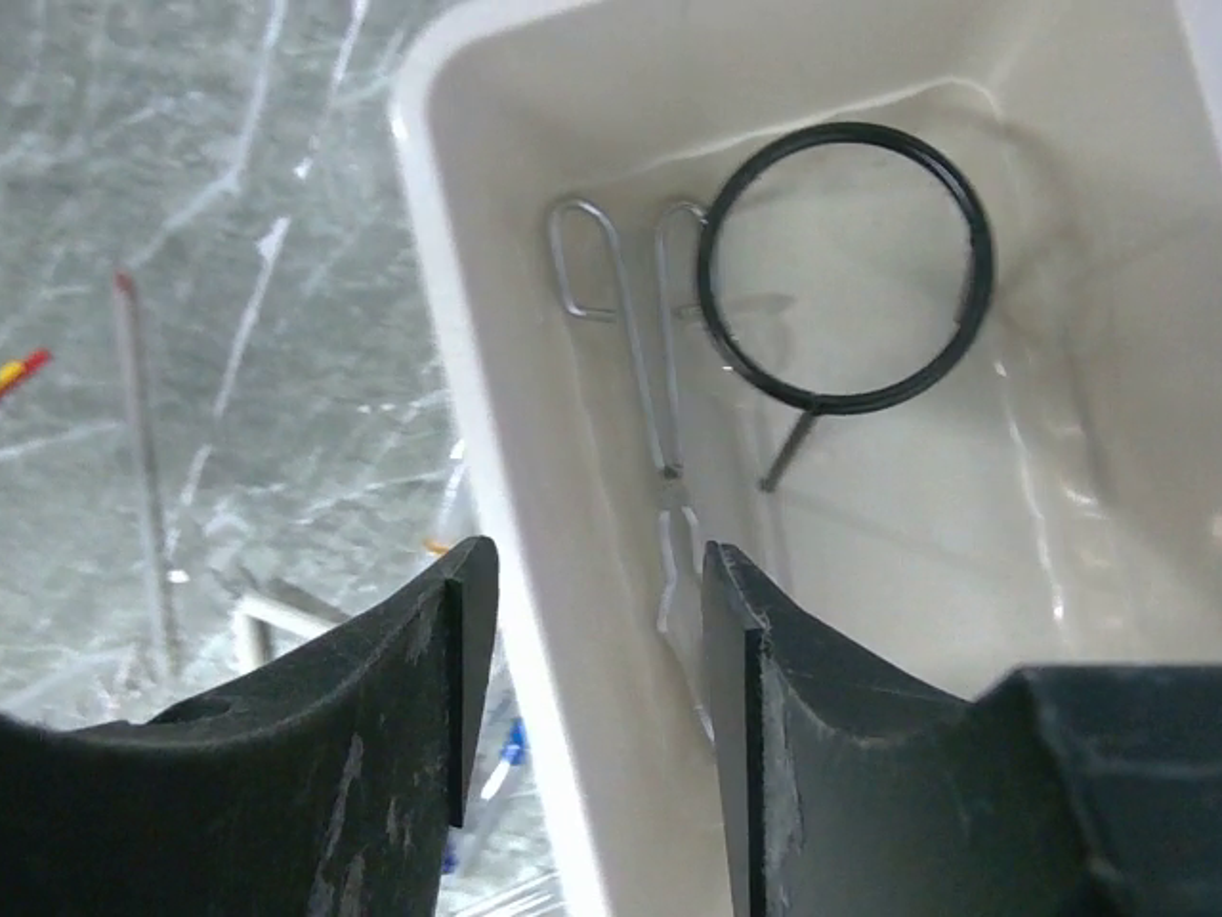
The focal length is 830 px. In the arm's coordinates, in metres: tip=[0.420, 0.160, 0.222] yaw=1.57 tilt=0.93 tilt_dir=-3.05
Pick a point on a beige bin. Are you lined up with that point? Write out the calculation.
Beige bin: pixel (1102, 507)
Where the gripper would land if lowered straight down: (680, 522)
Error right in the picture ≈ 0.162 m
Error up in the picture ≈ 0.007 m
Picture right, in the arm's axes = (cos(yaw), sin(yaw)) = (cos(1.57), sin(1.57)) = (0.001, 1.000)
Picture up, in the arm's axes = (-sin(yaw), cos(yaw)) = (-1.000, 0.001)
Move = error right * picture right + error up * picture up = 0.162 * (0.001, 1.000) + 0.007 * (-1.000, 0.001) = (-0.007, 0.162) m
New position = tip + move = (0.420, 0.160) + (-0.007, 0.162) = (0.413, 0.322) m
Distance to move = sqrt((-0.007)^2 + 0.162^2) = 0.162 m
Lined up (within 0.02 m)? 0.162 >= 0.02, so no
